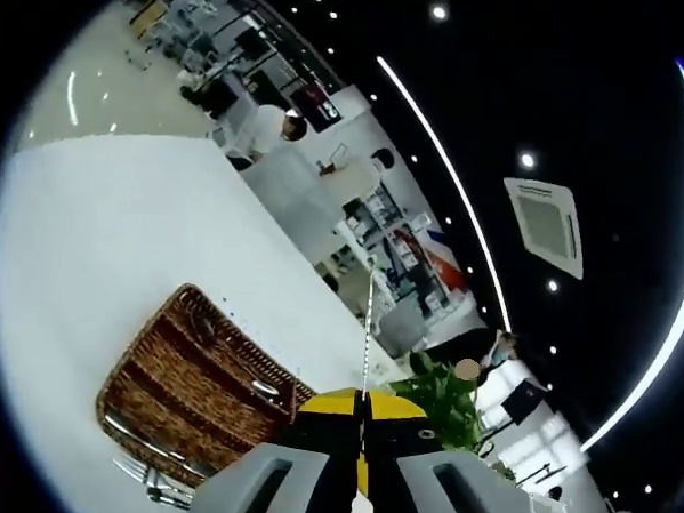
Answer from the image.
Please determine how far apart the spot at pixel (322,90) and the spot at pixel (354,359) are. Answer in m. 2.77
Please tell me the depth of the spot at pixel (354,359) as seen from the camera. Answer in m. 0.81
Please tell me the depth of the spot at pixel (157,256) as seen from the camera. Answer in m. 0.32
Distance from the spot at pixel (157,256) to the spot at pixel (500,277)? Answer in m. 4.30
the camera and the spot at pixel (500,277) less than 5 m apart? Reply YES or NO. YES
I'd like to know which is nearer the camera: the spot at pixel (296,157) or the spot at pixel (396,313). spot at pixel (296,157)
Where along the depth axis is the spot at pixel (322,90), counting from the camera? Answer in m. 2.33
